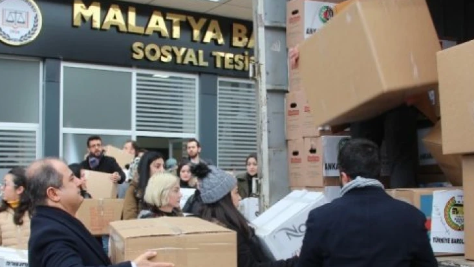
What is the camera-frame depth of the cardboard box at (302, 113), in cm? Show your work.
Edges: (301, 90), (301, 137)
True size across the view ≈ 33.6 cm
Size in the image = 137 - 90 = 47 px
Focal length ≈ 580 px
Distance = focal length × true size / size in the image = 580 × 33.6 / 47 = 414.6 cm
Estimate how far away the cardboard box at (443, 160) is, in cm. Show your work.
Edges: (429, 129), (461, 185)
True size across the view ≈ 34.1 cm
Size in the image = √((461 - 429)² + (185 - 129)²) = 64 px
Distance = focal length × true size / size in the image = 580 × 34.1 / 64 = 309.0 cm
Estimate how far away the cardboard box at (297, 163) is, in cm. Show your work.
Edges: (295, 138), (296, 188)
True size across the view ≈ 35.8 cm
Size in the image = √((296 - 295)² + (188 - 138)²) = 50 px
Distance = focal length × true size / size in the image = 580 × 35.8 / 50 = 415.3 cm
